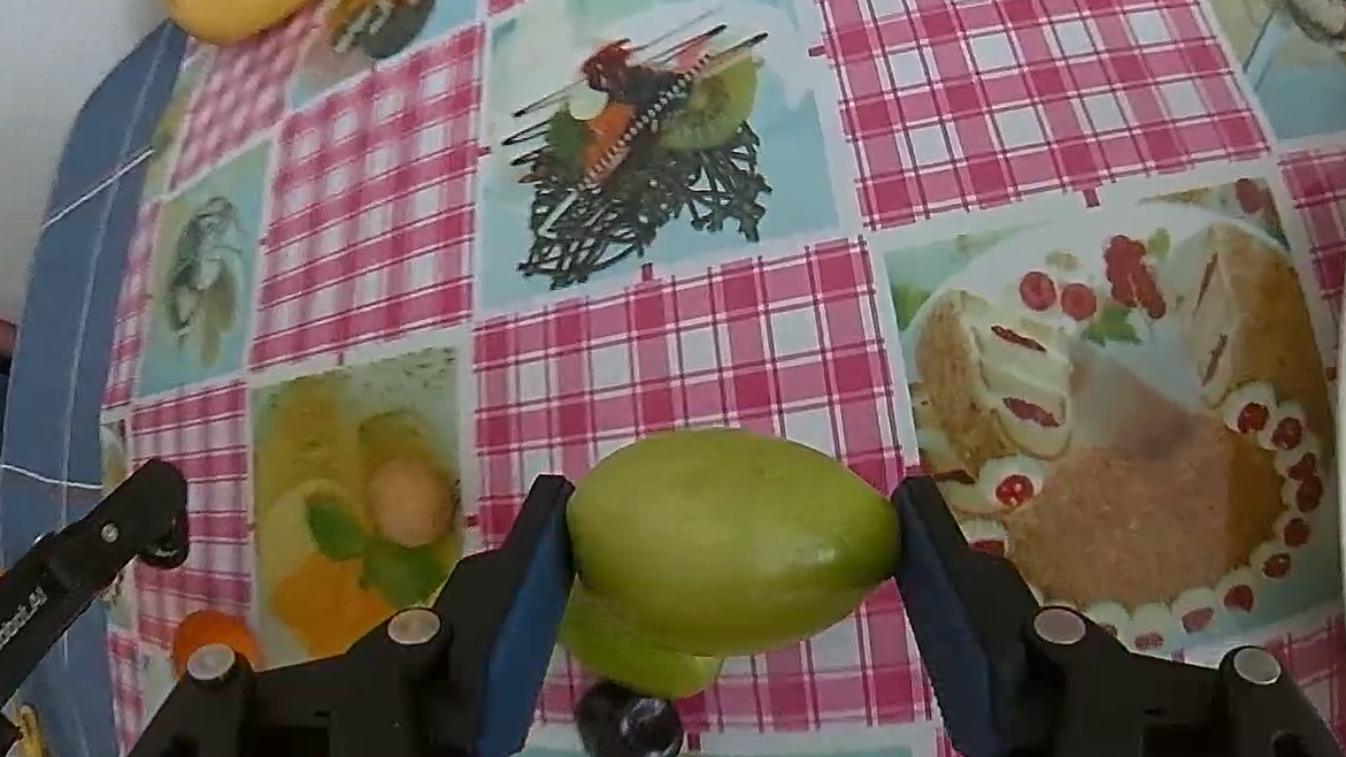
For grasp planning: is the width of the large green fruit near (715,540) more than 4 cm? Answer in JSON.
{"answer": true}
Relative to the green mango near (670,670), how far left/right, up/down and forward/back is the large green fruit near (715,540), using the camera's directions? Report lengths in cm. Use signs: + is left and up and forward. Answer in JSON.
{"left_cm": -1.1, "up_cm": 4.5, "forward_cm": -4.1}
